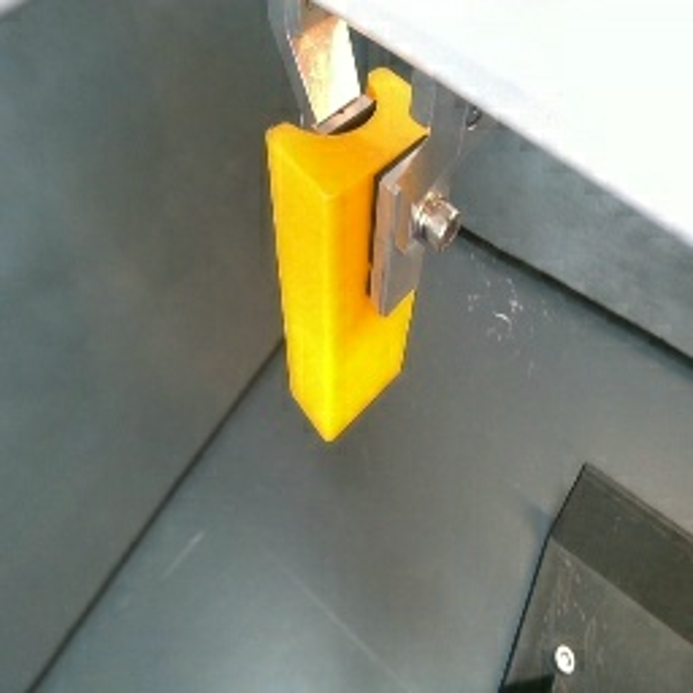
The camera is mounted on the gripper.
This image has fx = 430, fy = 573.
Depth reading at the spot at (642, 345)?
317 millimeters
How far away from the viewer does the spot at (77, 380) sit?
241 millimeters
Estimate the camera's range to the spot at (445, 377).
311 millimeters
